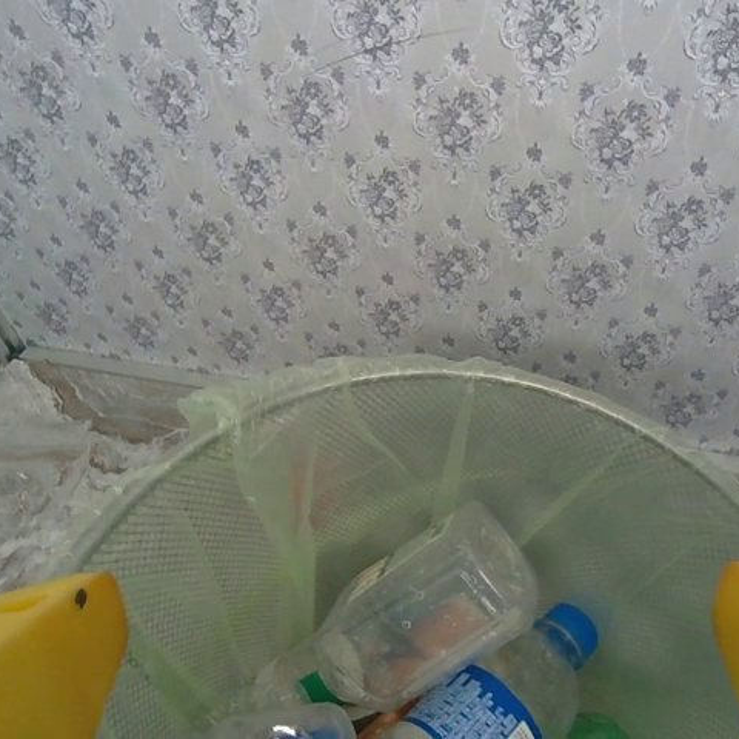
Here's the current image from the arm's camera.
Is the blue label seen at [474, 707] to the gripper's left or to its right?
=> Right.
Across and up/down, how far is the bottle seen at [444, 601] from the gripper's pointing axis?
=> Right 1.3 centimetres and down 13.8 centimetres.
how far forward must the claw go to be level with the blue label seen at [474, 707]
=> About 10.9 centimetres.
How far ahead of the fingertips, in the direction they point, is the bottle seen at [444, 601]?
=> About 13.1 centimetres.
